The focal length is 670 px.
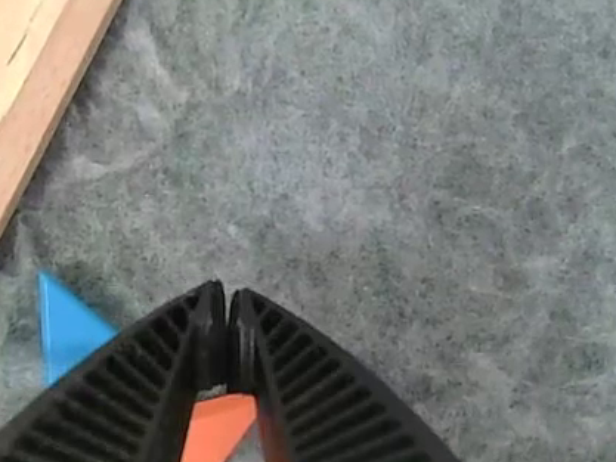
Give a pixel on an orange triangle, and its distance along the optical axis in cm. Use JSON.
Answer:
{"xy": [209, 436], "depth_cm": 16.1}

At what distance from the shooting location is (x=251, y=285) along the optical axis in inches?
6.85

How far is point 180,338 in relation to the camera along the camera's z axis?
0.11 metres

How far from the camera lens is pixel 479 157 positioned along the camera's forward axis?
7.63 inches

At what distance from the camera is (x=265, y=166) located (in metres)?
0.18

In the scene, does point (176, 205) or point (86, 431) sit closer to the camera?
point (86, 431)

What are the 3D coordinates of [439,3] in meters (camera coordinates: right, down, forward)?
(0.038, -0.066, 0.194)

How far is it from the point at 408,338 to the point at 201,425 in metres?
0.06

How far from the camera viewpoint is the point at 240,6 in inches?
6.95

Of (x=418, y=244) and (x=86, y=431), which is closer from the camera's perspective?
(x=86, y=431)

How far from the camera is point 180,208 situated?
17.0 cm

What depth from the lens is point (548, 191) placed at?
19.9 centimetres

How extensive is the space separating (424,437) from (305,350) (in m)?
0.03

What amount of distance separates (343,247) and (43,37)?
3.69 inches

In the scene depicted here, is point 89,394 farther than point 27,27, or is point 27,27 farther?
point 27,27

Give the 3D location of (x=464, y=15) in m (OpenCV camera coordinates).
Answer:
(0.045, -0.063, 0.196)

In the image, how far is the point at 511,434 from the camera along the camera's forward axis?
0.19m
